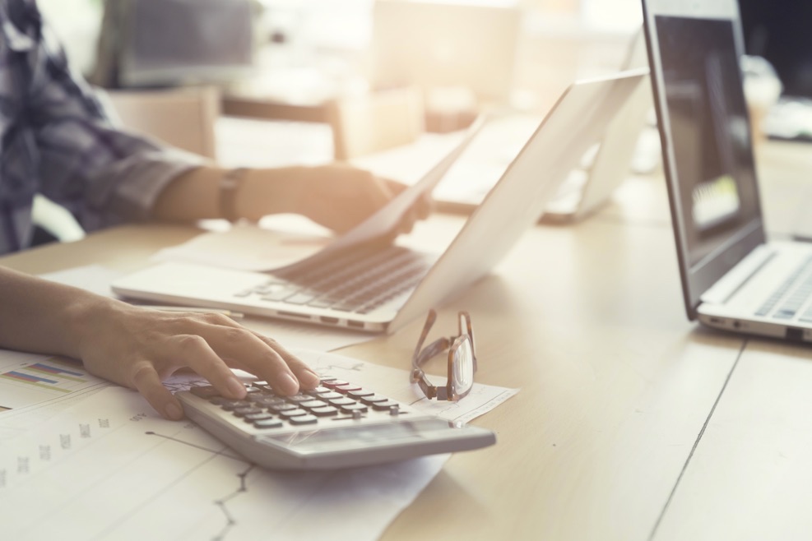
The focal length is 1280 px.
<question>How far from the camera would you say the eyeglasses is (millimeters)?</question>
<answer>It's 766mm away.</answer>
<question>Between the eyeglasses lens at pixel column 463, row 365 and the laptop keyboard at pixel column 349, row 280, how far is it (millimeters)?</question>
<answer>Roughly 190mm in a straight line.</answer>
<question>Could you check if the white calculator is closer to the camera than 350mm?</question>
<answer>nope</answer>
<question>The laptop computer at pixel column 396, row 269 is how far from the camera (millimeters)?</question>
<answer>Maybe 979mm.</answer>
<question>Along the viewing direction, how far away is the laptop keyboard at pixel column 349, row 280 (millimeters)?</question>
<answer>That's 942mm.</answer>
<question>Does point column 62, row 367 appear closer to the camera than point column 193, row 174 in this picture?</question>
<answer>yep</answer>
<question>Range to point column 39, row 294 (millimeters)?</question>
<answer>Its depth is about 813mm.</answer>
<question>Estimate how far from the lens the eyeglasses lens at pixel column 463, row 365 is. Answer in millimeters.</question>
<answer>About 776mm.</answer>
